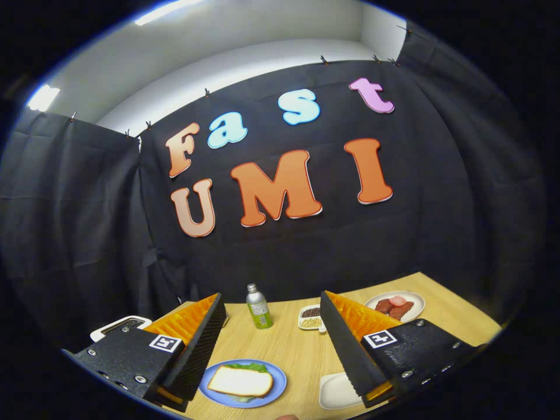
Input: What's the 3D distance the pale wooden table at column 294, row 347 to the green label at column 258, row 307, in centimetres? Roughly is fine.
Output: About 18 cm.
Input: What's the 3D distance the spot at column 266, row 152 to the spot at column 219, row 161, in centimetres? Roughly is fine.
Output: About 26 cm.
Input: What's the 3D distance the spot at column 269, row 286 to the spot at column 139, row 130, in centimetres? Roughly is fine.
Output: About 181 cm.
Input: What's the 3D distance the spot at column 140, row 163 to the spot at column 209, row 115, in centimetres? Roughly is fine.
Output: About 71 cm.
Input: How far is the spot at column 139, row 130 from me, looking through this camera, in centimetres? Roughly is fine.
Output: About 125 cm.
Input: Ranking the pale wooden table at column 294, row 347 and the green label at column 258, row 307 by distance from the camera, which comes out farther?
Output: The green label.
